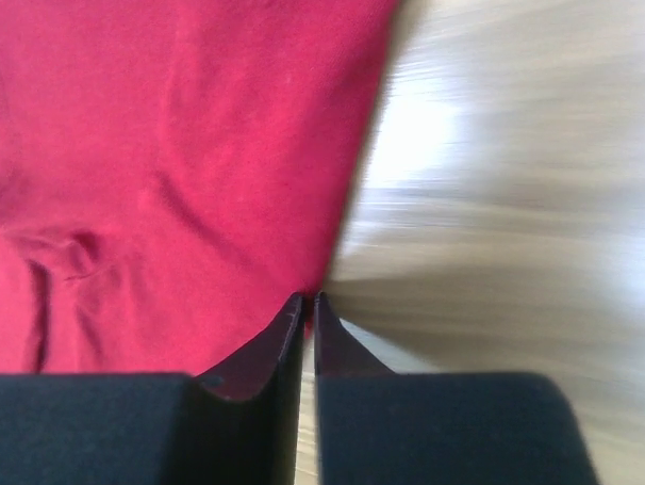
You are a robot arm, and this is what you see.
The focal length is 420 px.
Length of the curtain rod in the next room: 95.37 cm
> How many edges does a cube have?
A cube has 12 edges.
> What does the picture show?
A gripper's dark jaws are at the edge of a red cloth lying on a wood-grained surface.
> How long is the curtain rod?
95.37 cm
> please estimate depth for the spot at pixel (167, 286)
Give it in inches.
Roughly 7.5 inches.
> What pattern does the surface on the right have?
Blurry wood grain streaks
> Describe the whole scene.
A wrinkled red piece of fabric covers the left side of the view, resting on a light, shiny surface with a wood-like grain. Two dark gripper fingers reach in from the bottom, with their tips close together by the edge of the fabric.
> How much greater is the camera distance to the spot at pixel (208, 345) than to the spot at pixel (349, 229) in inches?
Roughly 1.8 inches farther from the camera.
